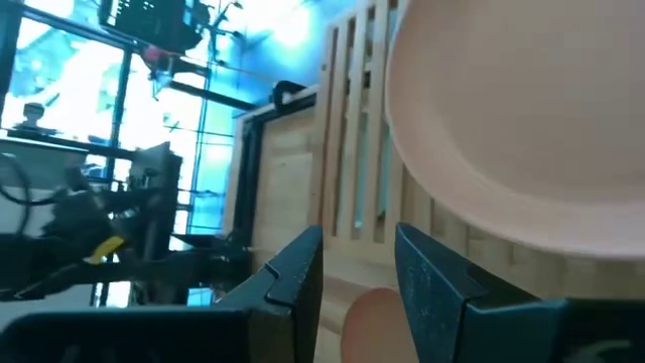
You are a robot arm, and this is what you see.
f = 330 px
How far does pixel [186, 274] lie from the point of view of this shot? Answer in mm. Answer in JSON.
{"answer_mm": 697}
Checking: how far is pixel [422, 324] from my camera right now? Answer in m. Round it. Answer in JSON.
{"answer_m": 0.08}
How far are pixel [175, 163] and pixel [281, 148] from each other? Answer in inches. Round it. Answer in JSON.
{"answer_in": 19}
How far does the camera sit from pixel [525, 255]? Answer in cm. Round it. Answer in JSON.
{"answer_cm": 19}
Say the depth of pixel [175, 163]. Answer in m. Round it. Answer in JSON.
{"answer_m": 1.04}
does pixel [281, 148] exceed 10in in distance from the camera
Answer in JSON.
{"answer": true}
